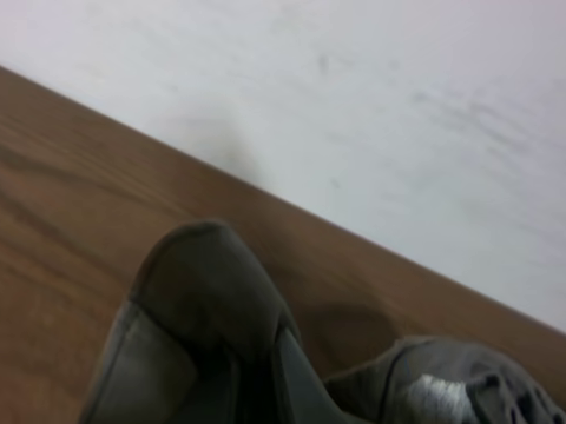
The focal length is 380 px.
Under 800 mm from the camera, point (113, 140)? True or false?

True

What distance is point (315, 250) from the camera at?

I'd say 337 mm.

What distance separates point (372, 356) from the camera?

The camera is 297 mm from point (372, 356).

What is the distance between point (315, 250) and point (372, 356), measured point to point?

Close to 96 mm.

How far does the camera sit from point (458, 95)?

The depth is 252 mm.

